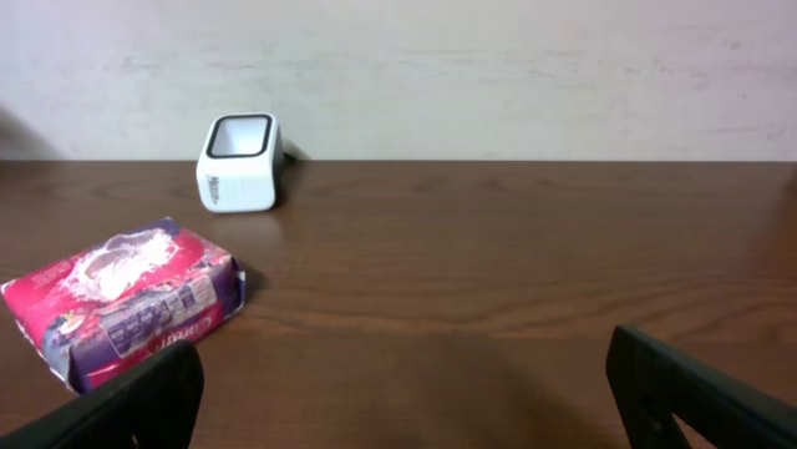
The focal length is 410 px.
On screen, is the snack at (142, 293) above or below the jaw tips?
The snack at (142, 293) appears above the jaw tips in the shot.
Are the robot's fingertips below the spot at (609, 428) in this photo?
No.
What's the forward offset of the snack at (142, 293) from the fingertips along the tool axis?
6.3 inches along the approach axis.
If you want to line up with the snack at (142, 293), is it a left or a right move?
Left, judging by the image.
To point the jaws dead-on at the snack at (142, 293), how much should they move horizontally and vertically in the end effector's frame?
Shift 6.9 inches to the left and 3.5 inches down.
